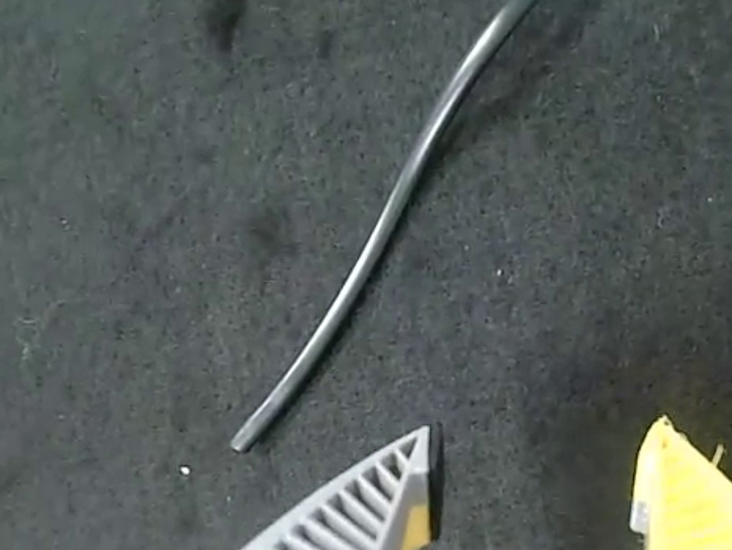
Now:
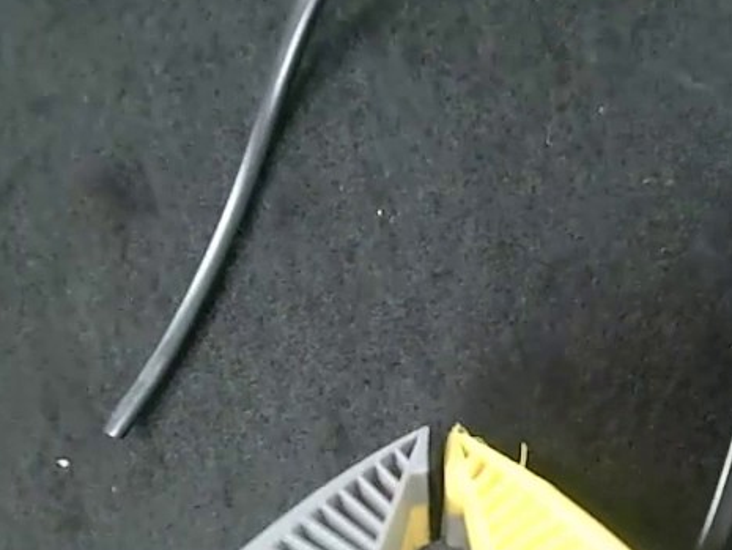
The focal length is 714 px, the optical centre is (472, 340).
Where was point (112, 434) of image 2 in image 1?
[237, 448]
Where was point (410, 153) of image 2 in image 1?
[531, 223]
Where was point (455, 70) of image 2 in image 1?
[579, 154]
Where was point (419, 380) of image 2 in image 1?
[522, 426]
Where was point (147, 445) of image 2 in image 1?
[264, 461]
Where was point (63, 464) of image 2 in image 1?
[185, 471]
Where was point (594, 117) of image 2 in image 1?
[703, 206]
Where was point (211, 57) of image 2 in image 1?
[361, 126]
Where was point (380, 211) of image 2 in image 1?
[499, 271]
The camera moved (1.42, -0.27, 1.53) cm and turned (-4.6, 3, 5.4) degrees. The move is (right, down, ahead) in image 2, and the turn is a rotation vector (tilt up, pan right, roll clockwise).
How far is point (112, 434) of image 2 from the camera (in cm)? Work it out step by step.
Same point in image 1: (237, 448)
Lens distortion: small
Without the rotation = (237, 448) rotated by (4.6, -3, -5.4) degrees = (206, 415)
Disparity in x = 206 - 112 = 94 px
Pixels from centre = 206 - 472 = -266 px
Depth = (focal length * move right - pixels from centre * move ahead) / disparity = (714 * 1.42 - (-266) * 1.53) / 94 = (1013.88 - (-406.98)) / 94 = 1420.86 / 94 = 15.1 cm
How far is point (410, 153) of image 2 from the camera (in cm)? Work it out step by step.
Same point in image 1: (531, 223)
Lens distortion: small
Without the rotation = (531, 223) rotated by (4.6, -3, -5.4) degrees = (480, 160)
Disparity in x = 480 - 410 = 70 px
Pixels from centre = 480 - 472 = 8 px
Depth = (focal length * move right - pixels from centre * move ahead) / disparity = (714 * 1.42 - 8 * 1.53) / 70 = (1013.88 - 12.24) / 70 = 1001.64 / 70 = 14.3 cm
